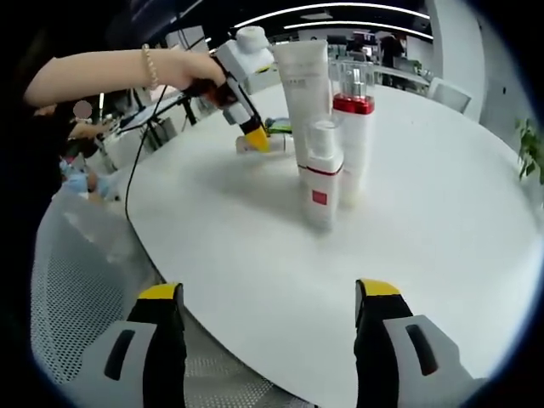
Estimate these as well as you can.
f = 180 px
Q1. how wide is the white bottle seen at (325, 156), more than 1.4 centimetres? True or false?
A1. True

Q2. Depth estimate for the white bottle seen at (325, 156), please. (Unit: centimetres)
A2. 13.1 centimetres

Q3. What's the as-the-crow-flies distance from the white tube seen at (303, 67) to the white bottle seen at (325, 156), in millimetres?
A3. 99 millimetres

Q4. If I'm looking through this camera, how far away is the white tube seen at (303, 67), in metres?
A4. 0.138 metres

